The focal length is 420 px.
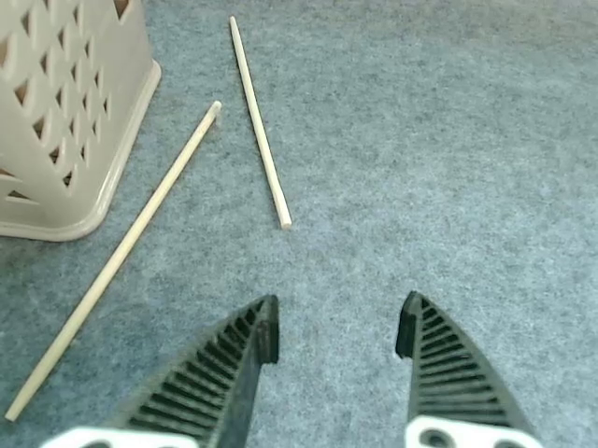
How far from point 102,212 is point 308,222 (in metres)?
0.10

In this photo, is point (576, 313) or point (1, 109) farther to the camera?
point (576, 313)

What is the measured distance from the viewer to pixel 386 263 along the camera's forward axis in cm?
21.6

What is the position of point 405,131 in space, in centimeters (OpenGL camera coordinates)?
(6.2, 6.0, -27.2)

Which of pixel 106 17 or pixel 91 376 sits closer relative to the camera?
pixel 91 376

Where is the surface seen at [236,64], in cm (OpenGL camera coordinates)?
(-5.0, 11.1, -29.2)

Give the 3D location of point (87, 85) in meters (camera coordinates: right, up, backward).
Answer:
(-0.098, 0.062, -0.187)

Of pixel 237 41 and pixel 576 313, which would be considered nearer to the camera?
pixel 576 313

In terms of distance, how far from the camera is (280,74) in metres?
0.29

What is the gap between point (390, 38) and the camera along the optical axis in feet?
1.08

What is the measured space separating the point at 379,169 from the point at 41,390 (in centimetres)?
19.8

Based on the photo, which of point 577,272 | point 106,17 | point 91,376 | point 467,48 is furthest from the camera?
point 467,48

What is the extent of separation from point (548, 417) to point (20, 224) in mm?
254

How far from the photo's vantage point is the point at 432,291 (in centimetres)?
21.0

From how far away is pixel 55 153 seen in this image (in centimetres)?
17.5

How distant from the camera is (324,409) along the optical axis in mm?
175

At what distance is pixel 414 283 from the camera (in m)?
0.21

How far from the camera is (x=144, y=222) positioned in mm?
213

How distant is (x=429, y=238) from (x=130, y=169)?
0.550ft

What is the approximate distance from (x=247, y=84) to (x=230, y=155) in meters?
0.06

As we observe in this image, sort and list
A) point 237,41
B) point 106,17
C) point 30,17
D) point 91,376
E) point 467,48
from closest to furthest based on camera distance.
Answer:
point 30,17 → point 91,376 → point 106,17 → point 237,41 → point 467,48

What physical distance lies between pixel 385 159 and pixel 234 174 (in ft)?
0.30

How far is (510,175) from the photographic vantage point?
0.849ft
